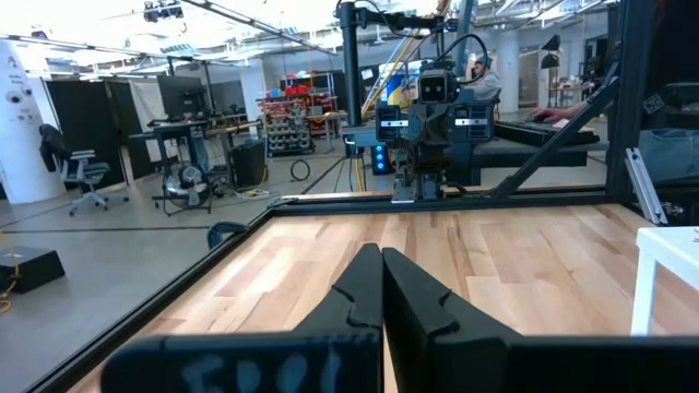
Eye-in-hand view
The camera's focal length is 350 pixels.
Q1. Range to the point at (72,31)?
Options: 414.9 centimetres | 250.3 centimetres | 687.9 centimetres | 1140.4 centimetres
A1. 414.9 centimetres

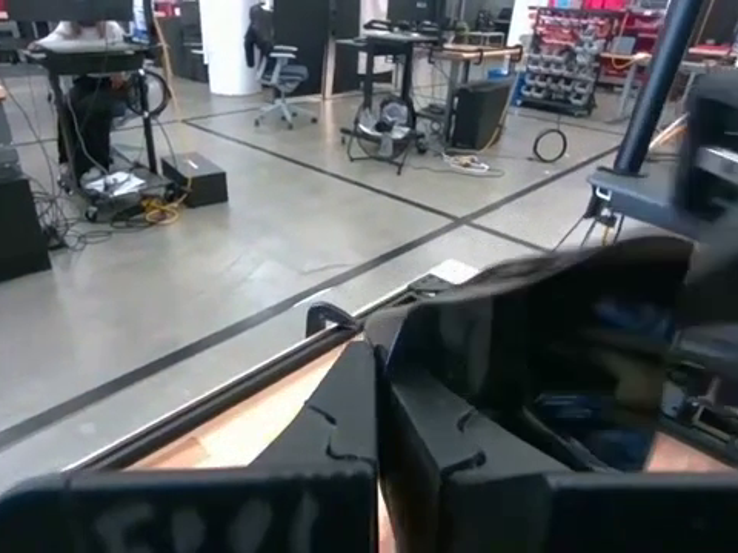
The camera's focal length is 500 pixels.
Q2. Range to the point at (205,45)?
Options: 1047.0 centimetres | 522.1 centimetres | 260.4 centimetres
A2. 522.1 centimetres

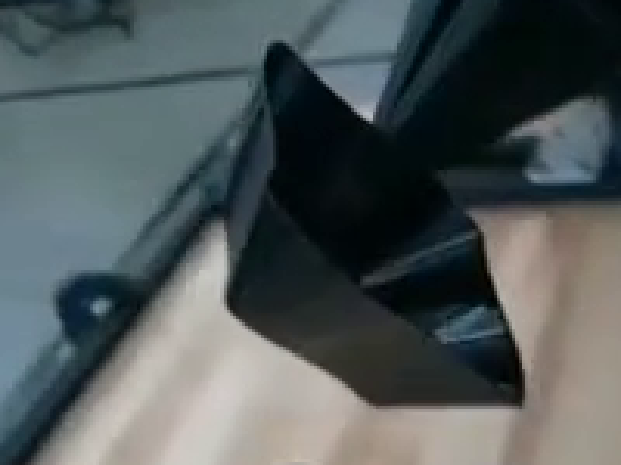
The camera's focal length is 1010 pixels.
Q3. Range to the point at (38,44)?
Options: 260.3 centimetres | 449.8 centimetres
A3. 449.8 centimetres

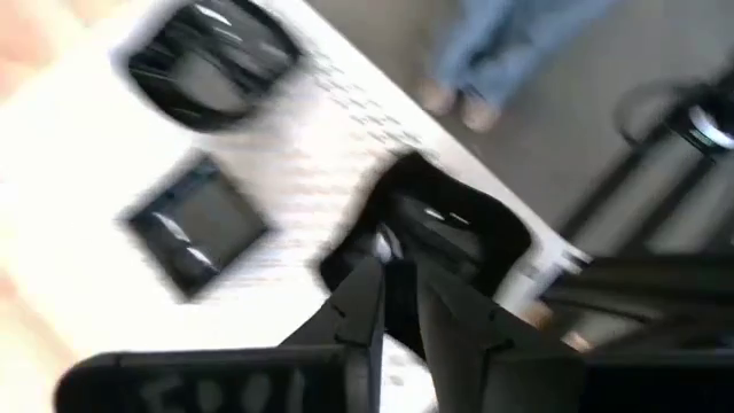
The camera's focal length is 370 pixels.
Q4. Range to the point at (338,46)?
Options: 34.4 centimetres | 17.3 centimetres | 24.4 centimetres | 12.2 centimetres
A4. 24.4 centimetres

